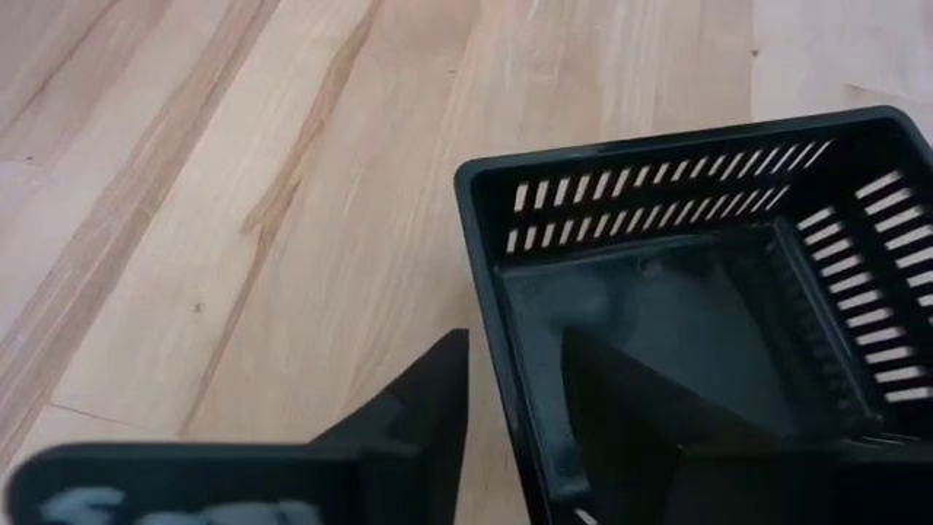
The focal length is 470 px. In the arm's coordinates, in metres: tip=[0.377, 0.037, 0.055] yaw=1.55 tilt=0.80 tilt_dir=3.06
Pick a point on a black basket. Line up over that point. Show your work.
Black basket: pixel (723, 245)
Spot straight below the gripper: (510, 352)
Error right in the image ≈ 0.096 m
Error up in the image ≈ 0.058 m
Image right, in the arm's axes = (cos(yaw), sin(yaw)) = (cos(1.55), sin(1.55)) = (0.021, 1.000)
Image up, in the arm's axes = (-sin(yaw), cos(yaw)) = (-1.000, 0.021)
Move = error right × image right + error up × image up = 0.096 × (0.021, 1.000) + 0.058 × (-1.000, 0.021) = (-0.056, 0.097) m
Goal = tip + move = (0.377, 0.037) + (-0.056, 0.097) = (0.321, 0.134) m
Distance to move = √((-0.056)² + 0.097²) = 0.112 m
Lined up already (within 0.02 m)? 0.112 ≥ 0.02, so no
